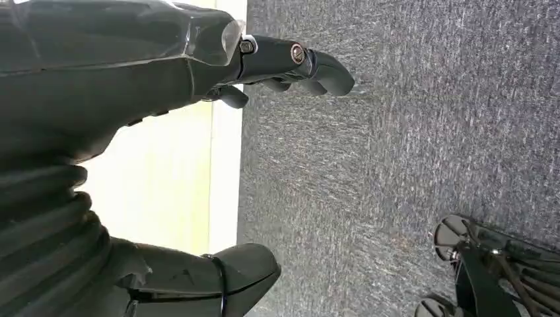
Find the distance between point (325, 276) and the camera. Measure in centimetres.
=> 101.6 centimetres
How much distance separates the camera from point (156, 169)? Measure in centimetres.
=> 133.5 centimetres
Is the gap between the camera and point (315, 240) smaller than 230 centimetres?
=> Yes
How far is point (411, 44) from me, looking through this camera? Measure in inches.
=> 29.2 inches
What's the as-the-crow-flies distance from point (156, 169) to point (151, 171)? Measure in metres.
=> 0.022 metres
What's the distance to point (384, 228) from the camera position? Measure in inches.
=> 32.3 inches
